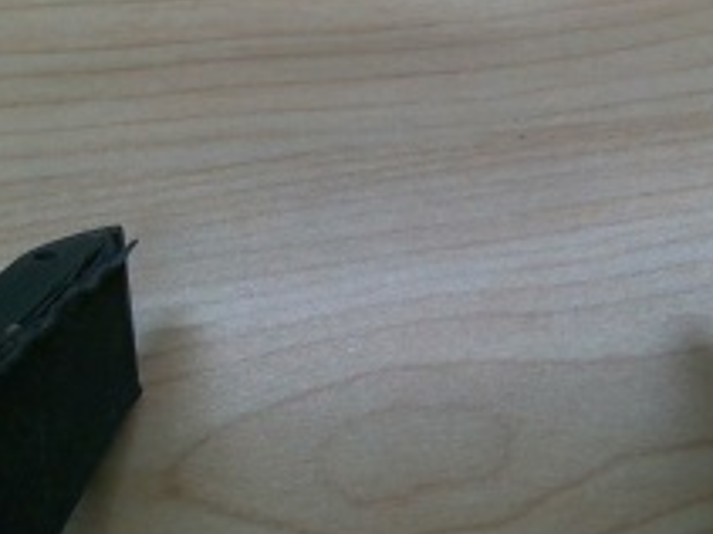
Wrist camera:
Q: Where along the depth axis is the point at 370,190, counting from the camera?
Options: 11.4 centimetres | 7.0 centimetres | 4.3 centimetres
A: 11.4 centimetres
Q: Distance of the point at 140,62 from the lens?
Options: 17.5 centimetres | 12.4 centimetres | 8.8 centimetres
A: 12.4 centimetres
Q: The point at 177,295 — depth?
Options: 31.1 centimetres | 52.6 centimetres | 18.5 centimetres | 10.9 centimetres
A: 10.9 centimetres
Q: From the viewpoint of this shot, is the point at 704,495 under 20 centimetres away?
Options: No | Yes
A: Yes
Q: Compute the depth of the point at 474,79 in camera coordinates.
Options: 6.2 centimetres | 12.1 centimetres
A: 12.1 centimetres
Q: Length of the straight line joining the point at 474,79 and the point at 140,62?
Options: 11.7 centimetres | 5.7 centimetres | 2.8 centimetres | 1.3 centimetres
A: 5.7 centimetres
